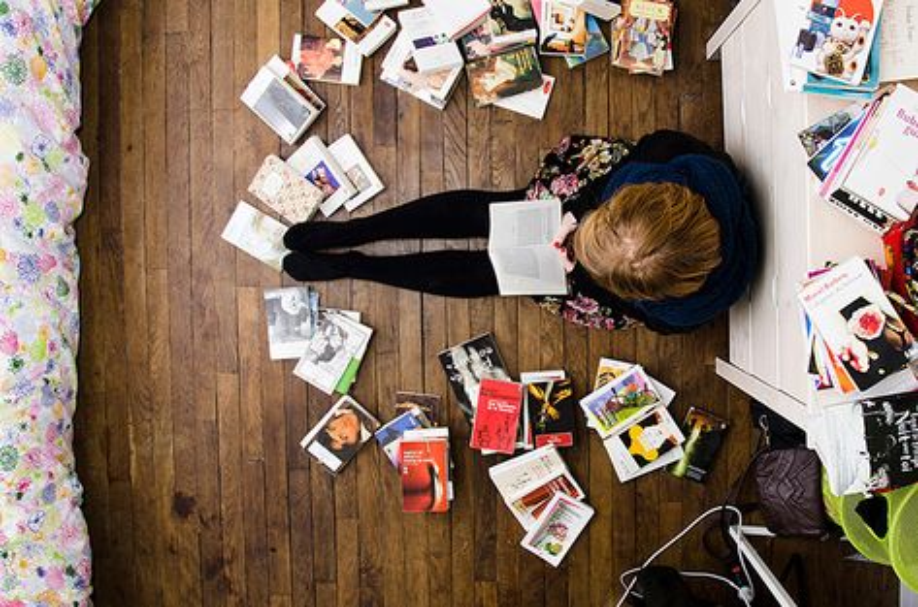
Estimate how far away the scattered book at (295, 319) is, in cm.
234.6
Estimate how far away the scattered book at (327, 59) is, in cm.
231.1
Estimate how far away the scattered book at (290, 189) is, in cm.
231.8
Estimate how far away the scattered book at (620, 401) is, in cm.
224.2
